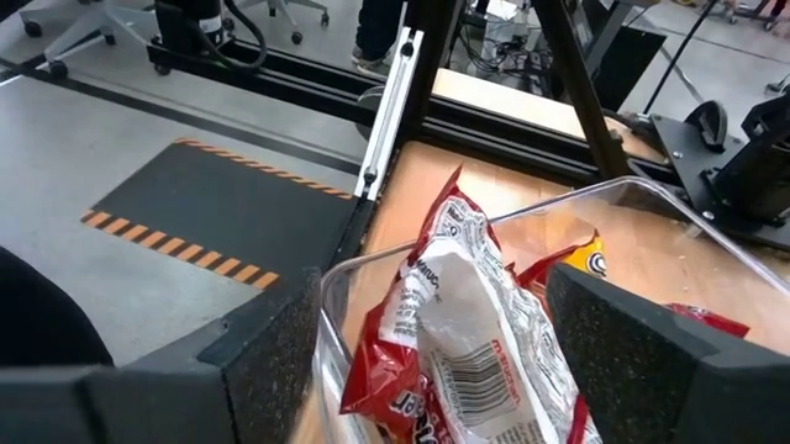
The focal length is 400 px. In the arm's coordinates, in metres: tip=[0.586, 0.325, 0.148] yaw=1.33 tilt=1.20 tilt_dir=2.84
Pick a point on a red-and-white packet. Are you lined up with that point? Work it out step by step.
Red-and-white packet: at (451, 332)
Going straight down, the gripper lands at: (423, 320)
Error right in the image ≈ 0.013 m
Error up in the image ≈ 0.007 m, ignoring height (the point only appears below the landing spot because of the viewpoint)
Image right, in the arm's axes = (cos(yaw), sin(yaw)) = (cos(1.33), sin(1.33)) = (0.238, 0.971)
Image up, in the arm's axes = (-sin(yaw), cos(yaw)) = (-0.971, 0.238)
Move = error right · image right + error up · image up = 0.013 · (0.238, 0.971) + 0.007 · (-0.971, 0.238) = (-0.004, 0.014) m
New position = tip + move = (0.586, 0.325) + (-0.004, 0.014) = (0.582, 0.339) m
Distance to move = √((-0.004)² + 0.014²) = 0.015 m
Lined up (within 0.02 m)? 0.015 < 0.02, so yes
